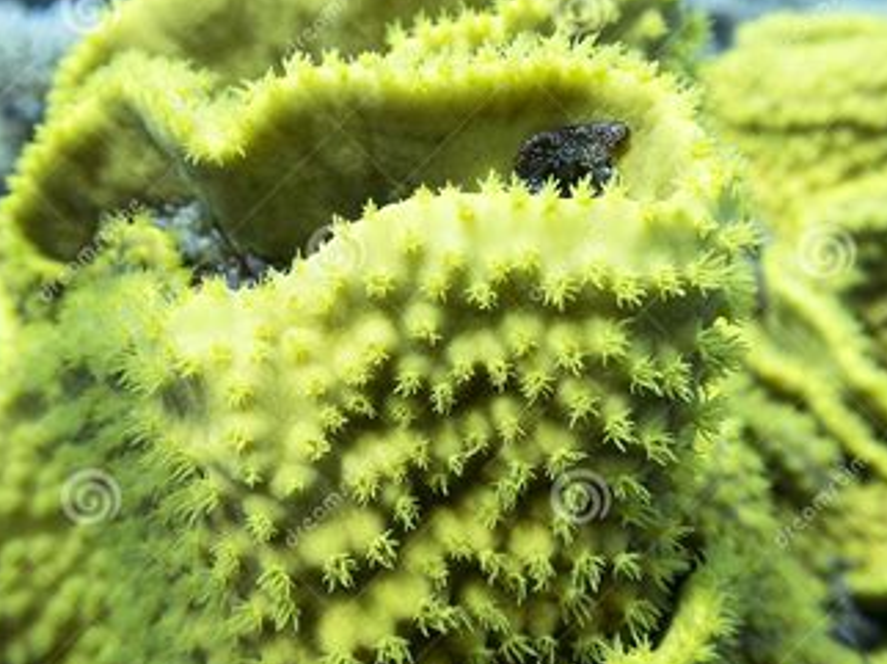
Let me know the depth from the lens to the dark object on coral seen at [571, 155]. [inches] ~7.6 inches
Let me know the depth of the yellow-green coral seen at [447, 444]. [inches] ~7.3 inches
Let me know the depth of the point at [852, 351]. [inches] ~11.0 inches
